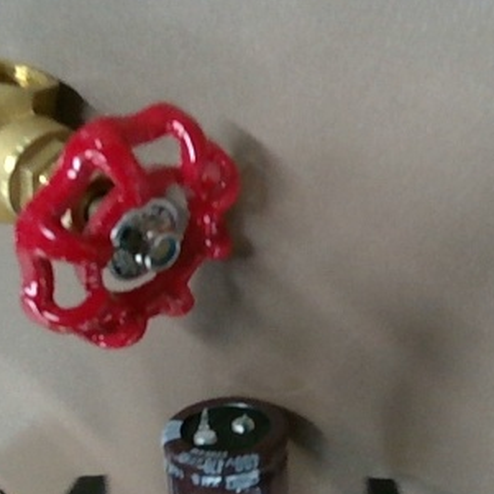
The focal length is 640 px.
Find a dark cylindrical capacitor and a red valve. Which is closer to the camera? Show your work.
Dark cylindrical capacitor: at (224, 443), depth ≈ 14.6 cm
Red valve: at (158, 224), depth ≈ 12.0 cm
Compare the depths: 12.0 < 14.6
Closer: red valve
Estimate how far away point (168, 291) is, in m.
0.133
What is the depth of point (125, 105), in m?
0.148
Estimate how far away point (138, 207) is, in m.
0.110
